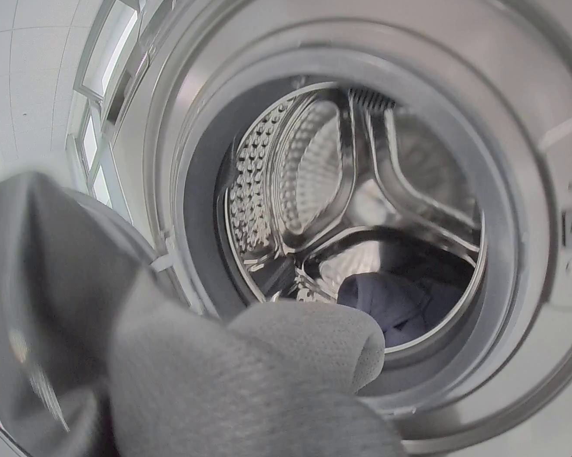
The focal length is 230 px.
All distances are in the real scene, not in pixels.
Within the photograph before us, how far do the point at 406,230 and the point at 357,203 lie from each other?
0.332ft

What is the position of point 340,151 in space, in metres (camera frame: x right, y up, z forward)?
(0.103, 0.147, 0.412)

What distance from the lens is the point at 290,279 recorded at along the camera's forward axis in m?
0.51

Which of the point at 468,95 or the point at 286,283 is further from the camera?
the point at 286,283

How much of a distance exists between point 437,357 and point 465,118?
0.612 ft

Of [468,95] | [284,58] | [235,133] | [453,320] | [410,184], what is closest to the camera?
[468,95]

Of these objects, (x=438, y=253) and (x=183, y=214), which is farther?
(x=438, y=253)

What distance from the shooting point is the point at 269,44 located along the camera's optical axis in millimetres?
133

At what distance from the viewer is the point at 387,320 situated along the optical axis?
29.6 centimetres

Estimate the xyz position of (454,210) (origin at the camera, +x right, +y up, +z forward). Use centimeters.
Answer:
(28.5, 3.7, 32.7)

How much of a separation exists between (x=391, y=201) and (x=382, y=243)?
85 mm

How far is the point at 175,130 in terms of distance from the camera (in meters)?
0.22

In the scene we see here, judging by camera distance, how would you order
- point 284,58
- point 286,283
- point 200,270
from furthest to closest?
point 286,283, point 200,270, point 284,58

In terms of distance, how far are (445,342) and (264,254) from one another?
42.7 centimetres

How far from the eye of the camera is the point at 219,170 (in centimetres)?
25.0

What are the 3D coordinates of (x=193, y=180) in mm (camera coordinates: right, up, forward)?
(-97, 51, 228)

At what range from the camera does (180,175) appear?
0.728ft

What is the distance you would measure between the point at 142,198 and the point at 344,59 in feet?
0.99

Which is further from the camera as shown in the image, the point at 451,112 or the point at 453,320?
the point at 453,320

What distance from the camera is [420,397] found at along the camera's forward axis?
0.428 ft

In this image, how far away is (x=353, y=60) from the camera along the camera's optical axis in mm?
105

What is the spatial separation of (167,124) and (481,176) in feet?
0.91

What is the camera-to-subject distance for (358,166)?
1.277 ft
